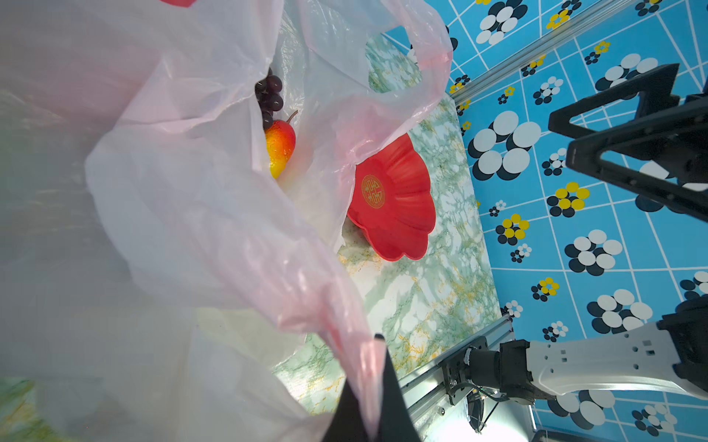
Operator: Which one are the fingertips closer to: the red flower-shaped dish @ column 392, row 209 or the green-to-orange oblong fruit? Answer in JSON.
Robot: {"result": "green-to-orange oblong fruit"}
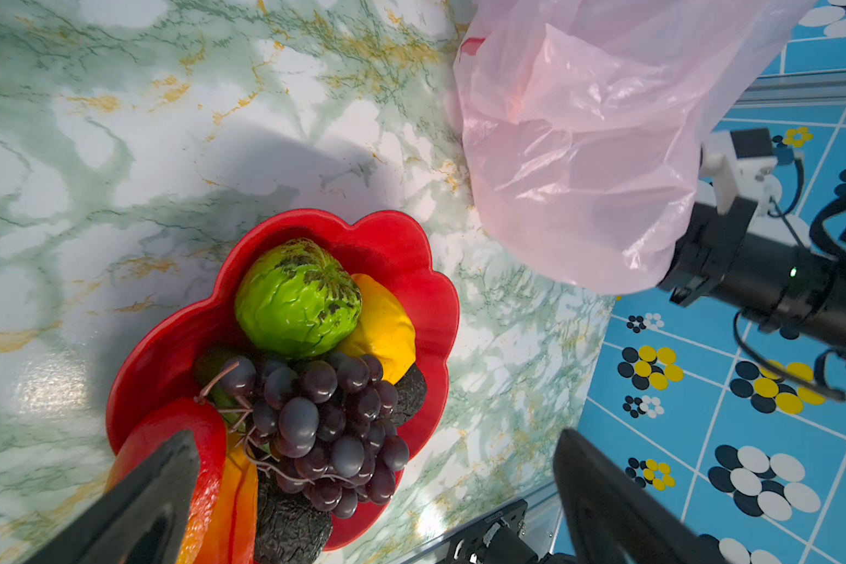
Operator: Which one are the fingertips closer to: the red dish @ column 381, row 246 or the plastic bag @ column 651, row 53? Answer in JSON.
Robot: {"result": "red dish"}
